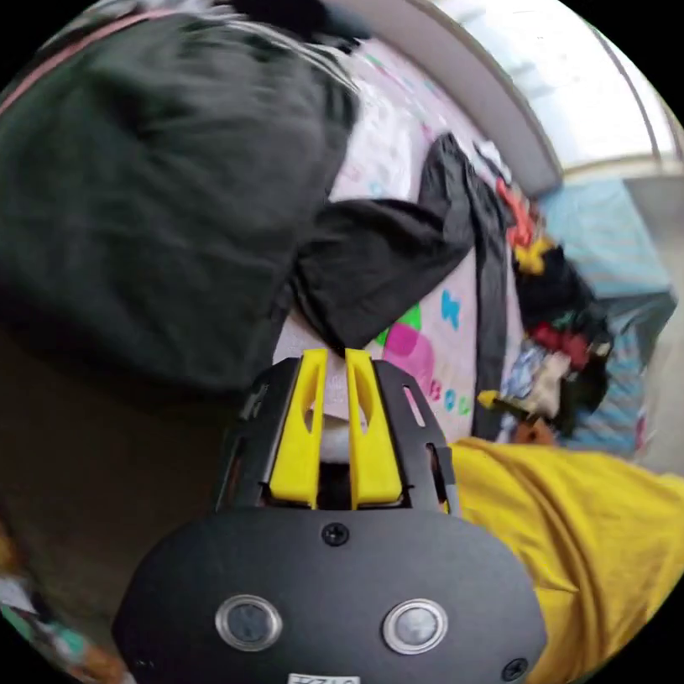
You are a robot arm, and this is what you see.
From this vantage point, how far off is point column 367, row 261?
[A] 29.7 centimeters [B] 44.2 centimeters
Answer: A
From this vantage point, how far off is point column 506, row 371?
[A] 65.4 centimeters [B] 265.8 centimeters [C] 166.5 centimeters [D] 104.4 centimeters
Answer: A
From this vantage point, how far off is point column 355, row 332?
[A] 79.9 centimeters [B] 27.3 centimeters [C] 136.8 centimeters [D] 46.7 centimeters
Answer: B
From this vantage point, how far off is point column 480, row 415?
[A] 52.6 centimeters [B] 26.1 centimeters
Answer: A
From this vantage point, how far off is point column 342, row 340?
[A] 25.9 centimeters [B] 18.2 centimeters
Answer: A
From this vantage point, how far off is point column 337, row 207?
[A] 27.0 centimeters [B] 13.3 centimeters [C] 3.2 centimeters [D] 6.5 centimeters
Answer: A
